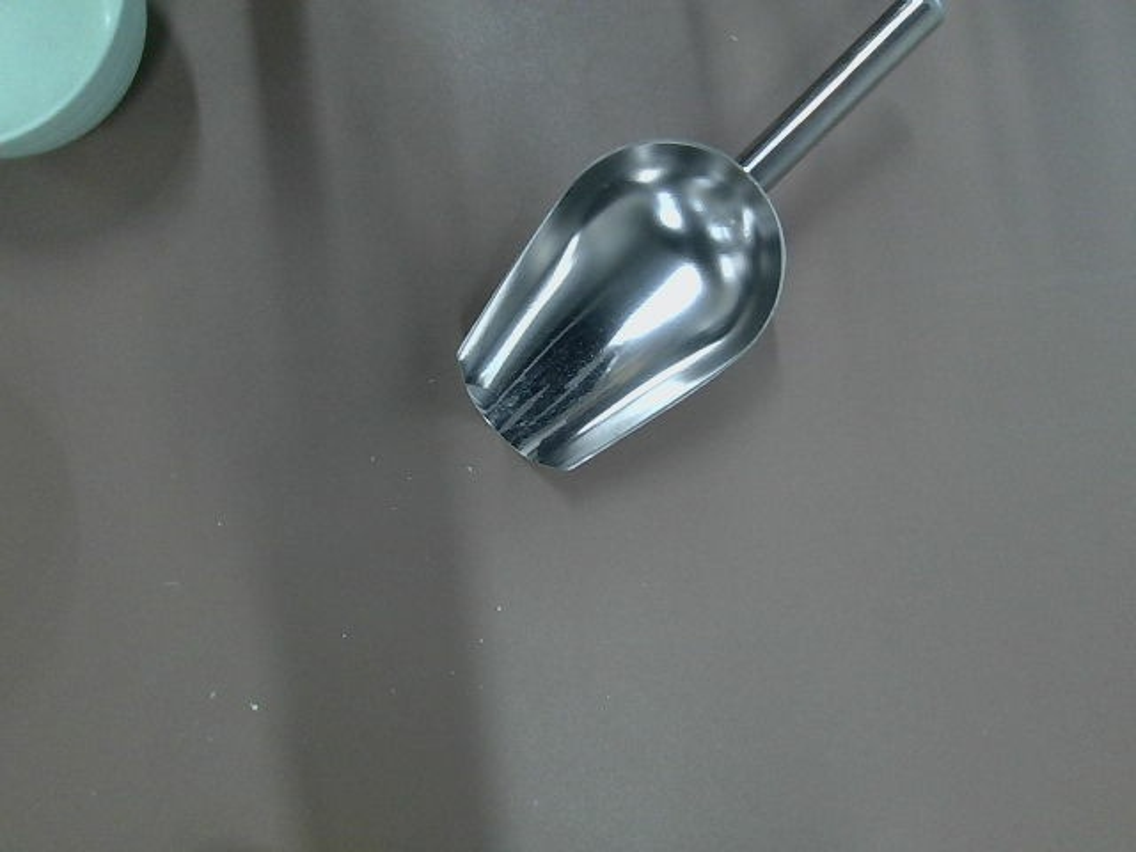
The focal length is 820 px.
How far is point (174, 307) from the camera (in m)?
0.370
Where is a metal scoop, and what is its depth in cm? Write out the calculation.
Location: (645, 284)
Edge pixels: (645, 142), (781, 279)
Size in pixels = √((781 - 645)² + (279 - 142)²) = 193 px
True size ≈ 7.8 cm
Distance = focal length · true size / size in pixels = 820 · 7.8 / 193 = 33.1 cm
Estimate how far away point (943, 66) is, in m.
0.364
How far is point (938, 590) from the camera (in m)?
0.358
